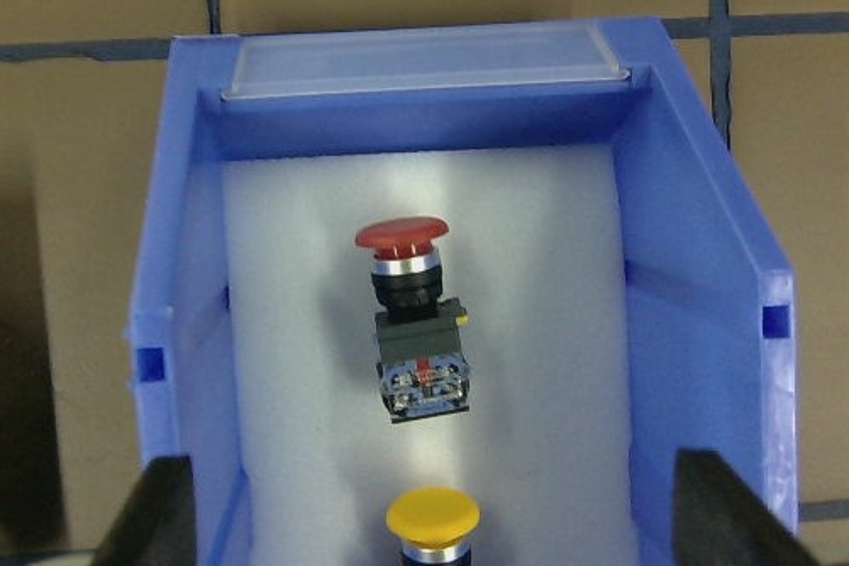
For alignment with the yellow mushroom button at (432, 517), the direction of travel is right.
On the wrist cam picture, the yellow mushroom button at (432, 517) is away from where the fingers aim, vertically, by 10.0 cm down.
